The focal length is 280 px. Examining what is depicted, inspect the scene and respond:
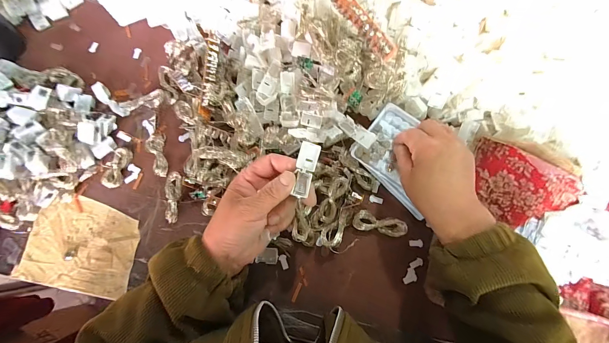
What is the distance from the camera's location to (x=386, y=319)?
1.105ft

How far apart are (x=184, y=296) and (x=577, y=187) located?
0.453 meters

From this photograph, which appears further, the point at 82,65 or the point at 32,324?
the point at 32,324

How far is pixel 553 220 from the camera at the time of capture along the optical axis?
0.354 m

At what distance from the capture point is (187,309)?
254 mm

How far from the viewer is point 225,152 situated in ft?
1.139

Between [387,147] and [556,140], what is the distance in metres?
0.196

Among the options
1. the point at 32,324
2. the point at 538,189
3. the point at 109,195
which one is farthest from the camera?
the point at 32,324

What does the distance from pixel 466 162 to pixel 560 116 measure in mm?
154

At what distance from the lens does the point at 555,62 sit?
0.336m

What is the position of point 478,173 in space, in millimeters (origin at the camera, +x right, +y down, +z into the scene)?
(211, 2, 341)

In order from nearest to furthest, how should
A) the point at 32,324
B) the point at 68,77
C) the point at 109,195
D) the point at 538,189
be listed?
the point at 538,189 < the point at 109,195 < the point at 68,77 < the point at 32,324

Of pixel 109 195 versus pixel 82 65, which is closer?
pixel 109 195

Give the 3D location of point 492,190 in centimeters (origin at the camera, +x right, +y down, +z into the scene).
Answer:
(22.5, 2.3, 33.6)

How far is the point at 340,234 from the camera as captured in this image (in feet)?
1.117

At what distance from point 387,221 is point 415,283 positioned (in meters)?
0.081

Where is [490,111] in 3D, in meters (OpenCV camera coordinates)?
(0.233, -0.075, 0.352)

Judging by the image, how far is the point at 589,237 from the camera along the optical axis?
1.134ft

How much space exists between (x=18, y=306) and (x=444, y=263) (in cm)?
88.8

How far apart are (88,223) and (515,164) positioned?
1.679 ft

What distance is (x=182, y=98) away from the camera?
38.9 centimetres

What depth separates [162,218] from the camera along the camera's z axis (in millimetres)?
353
